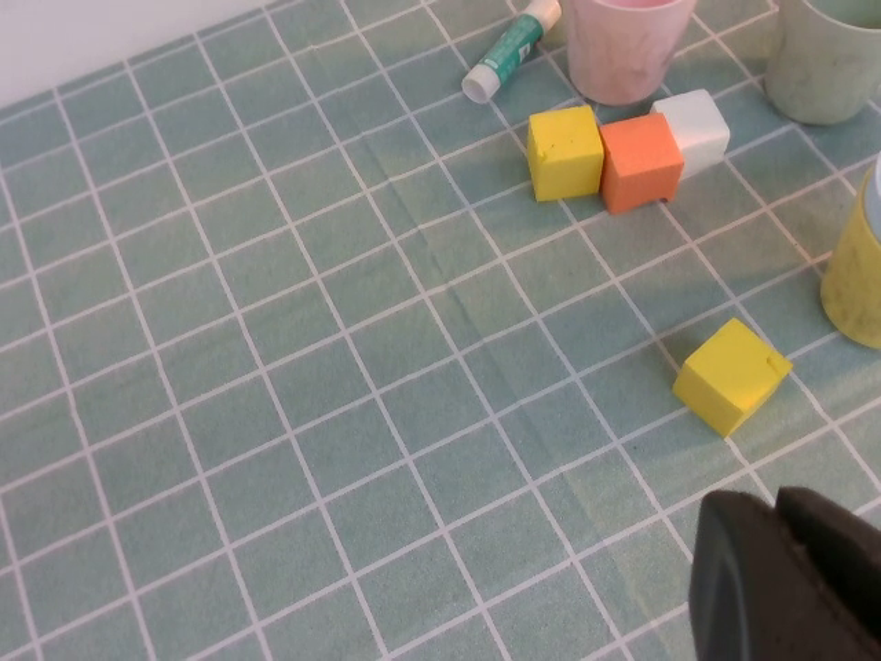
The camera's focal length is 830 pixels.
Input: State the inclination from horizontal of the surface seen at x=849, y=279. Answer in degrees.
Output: 83 degrees.
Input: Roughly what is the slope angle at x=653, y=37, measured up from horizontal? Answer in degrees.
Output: 85 degrees.
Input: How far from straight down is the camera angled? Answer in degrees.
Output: 27 degrees.
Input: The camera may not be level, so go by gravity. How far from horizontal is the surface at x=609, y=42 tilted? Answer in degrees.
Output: 84 degrees.
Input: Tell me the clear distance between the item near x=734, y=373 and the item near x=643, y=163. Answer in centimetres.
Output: 9cm.
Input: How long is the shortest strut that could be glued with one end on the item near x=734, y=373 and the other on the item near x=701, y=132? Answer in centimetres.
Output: 11cm.
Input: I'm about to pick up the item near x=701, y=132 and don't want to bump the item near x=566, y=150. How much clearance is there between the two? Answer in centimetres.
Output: 3cm.
